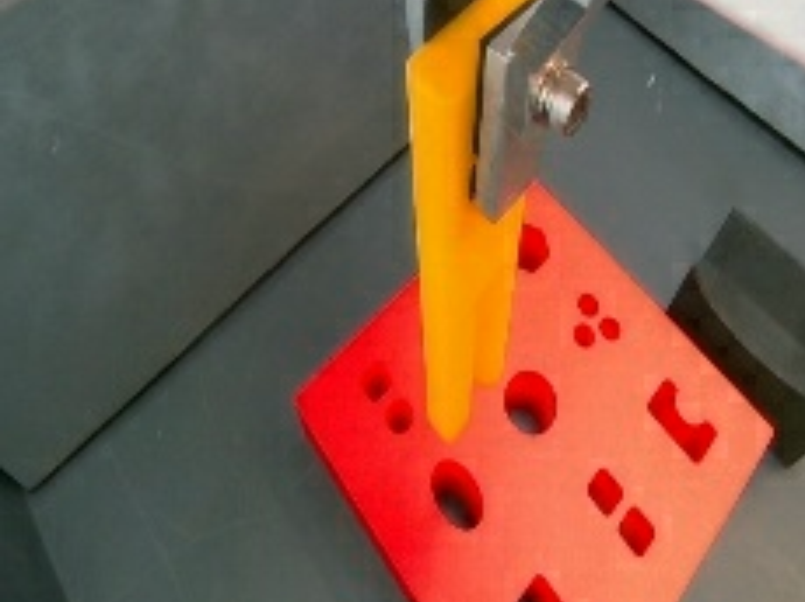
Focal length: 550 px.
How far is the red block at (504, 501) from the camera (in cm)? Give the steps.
Real size: about 22.9 cm
Edges: (408, 592), (681, 336)
Apparent size = sqrt((681 - 408)^2 + (592 - 336)^2) = 374 px
Depth = focal length * real size / apparent size = 550 * 22.9 / 374 = 33.7 cm
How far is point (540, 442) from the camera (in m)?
0.355
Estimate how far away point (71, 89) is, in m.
0.366
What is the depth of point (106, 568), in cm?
36.1
